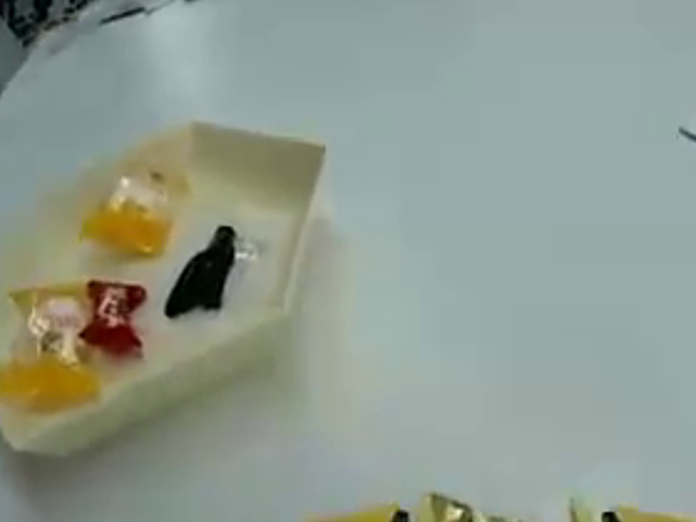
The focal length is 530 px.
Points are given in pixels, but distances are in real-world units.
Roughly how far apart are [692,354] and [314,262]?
6.67 inches

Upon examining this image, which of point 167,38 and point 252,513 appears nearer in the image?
point 252,513

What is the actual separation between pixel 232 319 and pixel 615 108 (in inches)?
11.50

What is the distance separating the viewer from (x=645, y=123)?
0.31 meters

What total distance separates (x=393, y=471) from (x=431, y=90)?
305 millimetres

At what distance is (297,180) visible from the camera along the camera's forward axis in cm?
27.2

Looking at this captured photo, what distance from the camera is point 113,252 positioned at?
0.28m

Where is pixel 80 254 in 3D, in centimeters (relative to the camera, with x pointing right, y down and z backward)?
(-16.2, -0.5, -28.6)

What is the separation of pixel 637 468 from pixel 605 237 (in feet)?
0.40

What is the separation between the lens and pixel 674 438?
141 millimetres

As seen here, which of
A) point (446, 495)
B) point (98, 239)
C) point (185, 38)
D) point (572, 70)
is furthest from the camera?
point (185, 38)

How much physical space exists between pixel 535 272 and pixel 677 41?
1.421 ft

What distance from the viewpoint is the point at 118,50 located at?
0.75 meters

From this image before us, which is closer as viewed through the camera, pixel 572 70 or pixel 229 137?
pixel 229 137

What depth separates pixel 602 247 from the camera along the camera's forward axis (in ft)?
0.72

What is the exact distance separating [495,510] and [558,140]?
0.24m

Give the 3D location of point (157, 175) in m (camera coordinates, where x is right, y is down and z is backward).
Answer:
(-0.114, -0.049, -0.293)

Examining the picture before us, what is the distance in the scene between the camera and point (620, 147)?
287 millimetres

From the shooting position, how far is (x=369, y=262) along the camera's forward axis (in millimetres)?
240

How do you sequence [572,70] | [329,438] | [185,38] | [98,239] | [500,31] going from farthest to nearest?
[185,38] > [500,31] > [572,70] > [98,239] > [329,438]

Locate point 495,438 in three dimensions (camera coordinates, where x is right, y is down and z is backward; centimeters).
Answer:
(4.6, 5.8, -15.9)

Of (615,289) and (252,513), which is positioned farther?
(615,289)

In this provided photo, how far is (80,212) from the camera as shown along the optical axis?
306 millimetres
